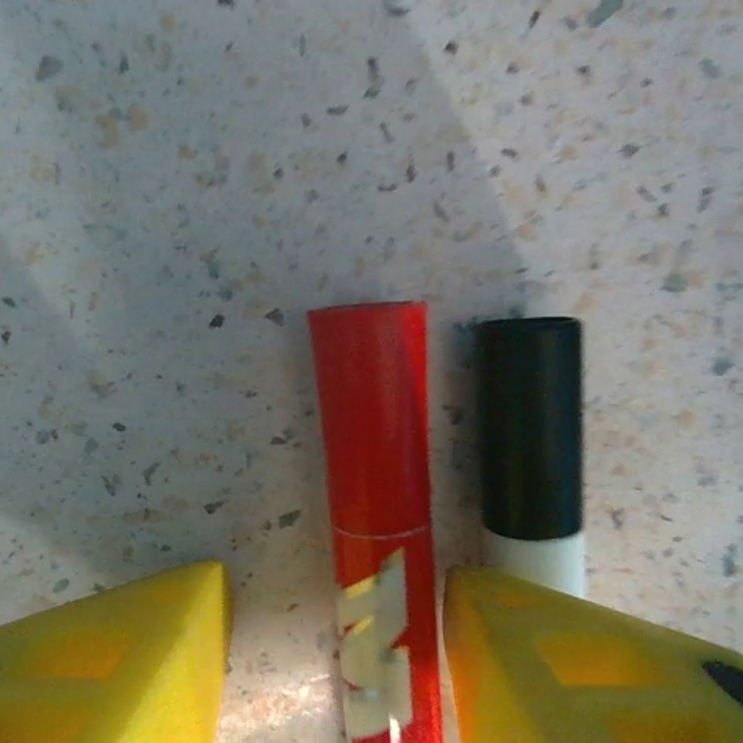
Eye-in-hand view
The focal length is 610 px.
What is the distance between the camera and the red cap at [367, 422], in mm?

80 millimeters

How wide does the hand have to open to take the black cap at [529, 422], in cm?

1.4 centimeters

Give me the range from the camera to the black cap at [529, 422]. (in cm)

8.5 centimeters

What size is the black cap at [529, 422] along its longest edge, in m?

0.031 meters

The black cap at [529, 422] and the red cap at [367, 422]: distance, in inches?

0.9 inches

